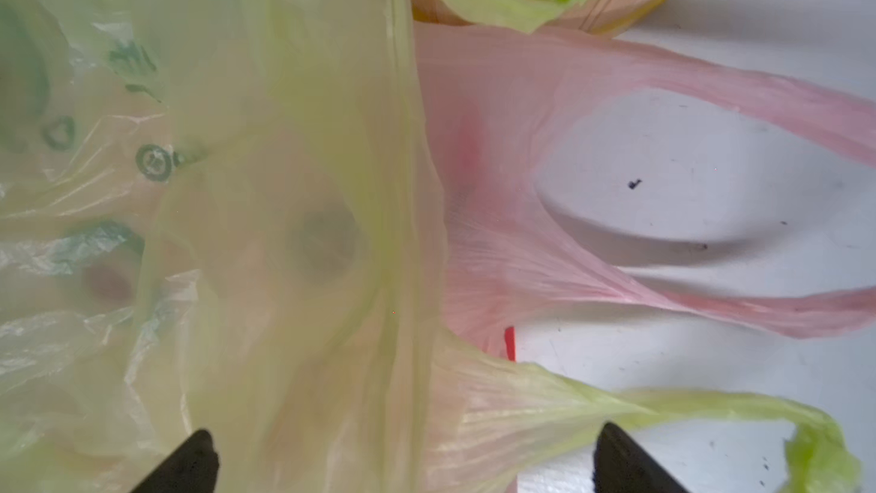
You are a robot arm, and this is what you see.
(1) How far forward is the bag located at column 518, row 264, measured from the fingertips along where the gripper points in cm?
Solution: 7.2 cm
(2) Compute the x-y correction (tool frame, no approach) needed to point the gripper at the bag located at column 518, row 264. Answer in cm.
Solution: right by 4.7 cm; up by 0.1 cm
